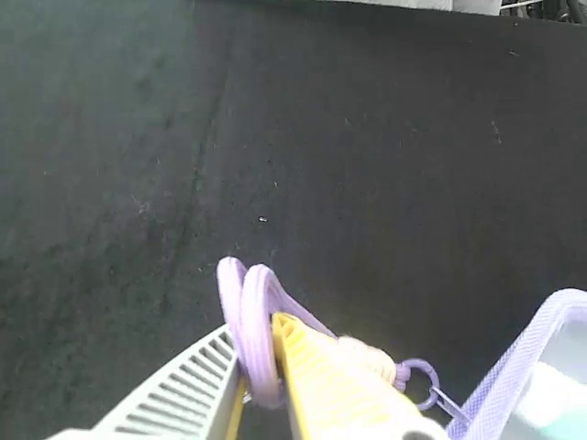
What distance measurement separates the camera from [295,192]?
0.831ft

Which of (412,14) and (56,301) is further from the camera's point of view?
(412,14)

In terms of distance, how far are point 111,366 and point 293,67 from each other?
21.5cm

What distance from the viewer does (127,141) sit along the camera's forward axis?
260 millimetres

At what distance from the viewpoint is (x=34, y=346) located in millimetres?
217

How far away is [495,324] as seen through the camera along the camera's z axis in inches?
8.97

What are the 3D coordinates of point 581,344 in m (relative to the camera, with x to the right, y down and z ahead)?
(0.155, 0.067, 0.217)

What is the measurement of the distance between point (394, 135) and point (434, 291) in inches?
4.02

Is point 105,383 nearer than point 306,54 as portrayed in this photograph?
Yes

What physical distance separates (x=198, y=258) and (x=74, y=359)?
7.9cm

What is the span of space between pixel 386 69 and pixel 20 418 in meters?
0.299

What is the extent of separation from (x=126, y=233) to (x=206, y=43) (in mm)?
146

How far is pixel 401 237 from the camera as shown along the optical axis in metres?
0.245

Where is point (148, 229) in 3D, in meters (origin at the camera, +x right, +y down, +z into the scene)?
(-0.078, 0.008, 0.240)

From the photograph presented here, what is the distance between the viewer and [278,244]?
24.0 cm

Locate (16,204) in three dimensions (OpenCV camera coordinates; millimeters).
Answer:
(-156, -7, 246)

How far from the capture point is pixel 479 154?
268 millimetres

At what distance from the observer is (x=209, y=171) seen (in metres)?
0.256

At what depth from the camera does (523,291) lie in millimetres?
236

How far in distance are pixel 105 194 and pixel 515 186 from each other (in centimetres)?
24.9
